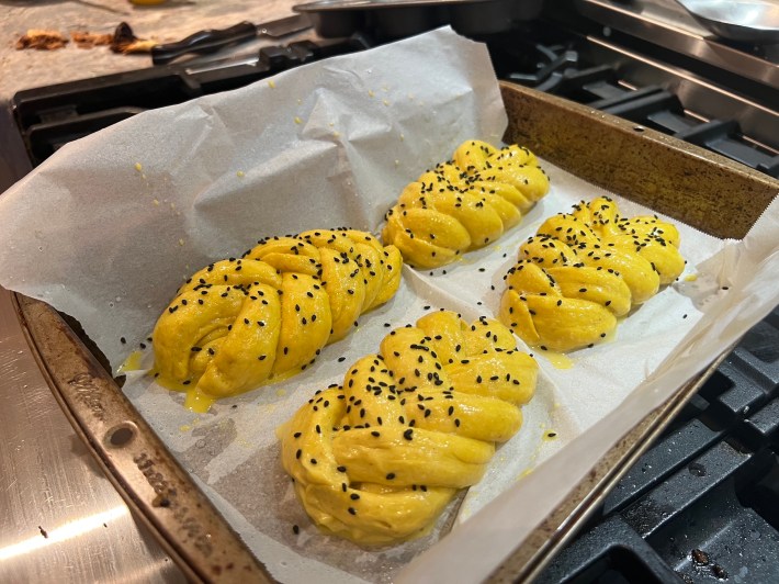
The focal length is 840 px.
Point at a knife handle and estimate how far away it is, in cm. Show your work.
Pixel: (203, 42)
Opposite edges: (151, 56), (256, 27)
Size in pixels = √((256 − 151)² + (56 − 27)²) = 109 px
Actual size ≈ 9.9 cm
Distance from the camera = focal length × actual size / size in pixels = 840 × 9.9 / 109 = 76.3 cm
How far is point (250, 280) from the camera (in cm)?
52.3
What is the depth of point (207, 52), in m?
0.772
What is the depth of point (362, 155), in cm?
61.1
